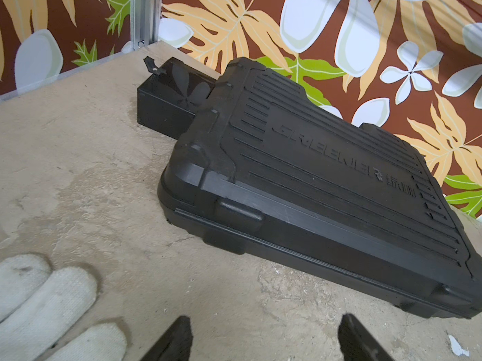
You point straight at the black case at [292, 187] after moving twenty-one millimetres to the right and one millimetre up.
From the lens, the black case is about two hundred nine millimetres away.
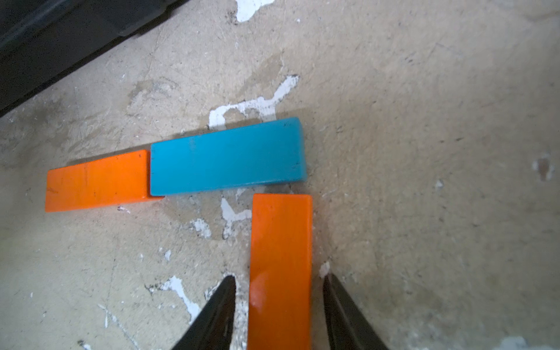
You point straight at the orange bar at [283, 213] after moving two millimetres to the right and thirty-one millimetres up.
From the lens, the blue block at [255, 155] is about ninety-nine millimetres away.
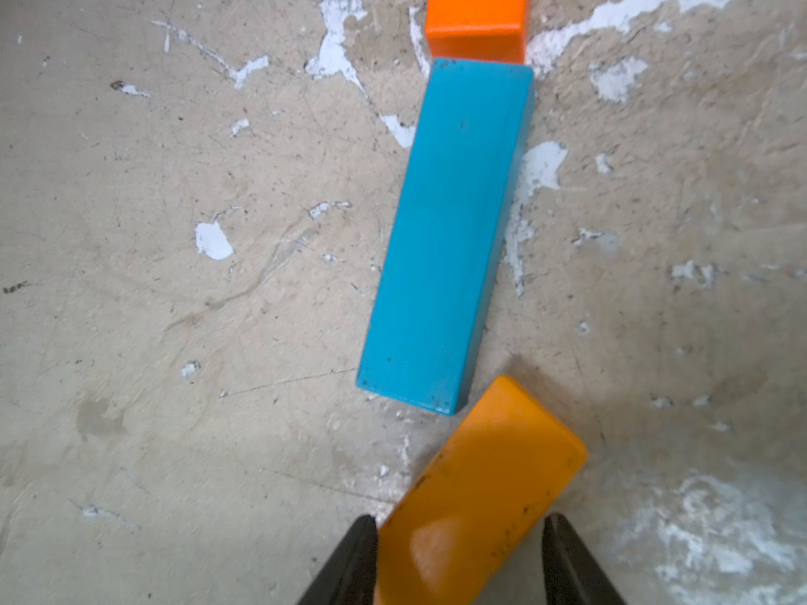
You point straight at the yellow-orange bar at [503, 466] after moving eleven millimetres to the right and sixteen millimetres up.
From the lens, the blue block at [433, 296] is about one hundred one millimetres away.
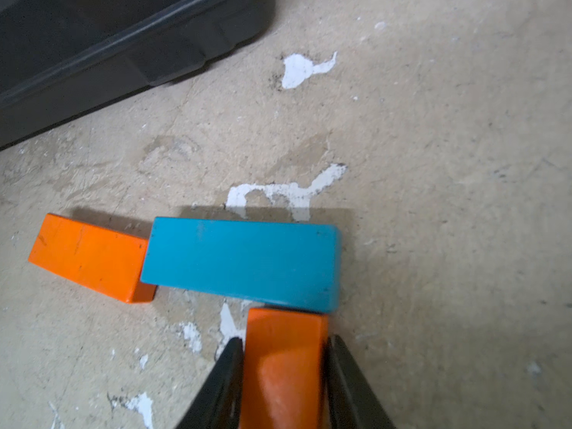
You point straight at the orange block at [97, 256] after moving ninety-seven millimetres to the left and five millimetres up.
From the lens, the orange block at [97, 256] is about one hundred thirty-five millimetres away.
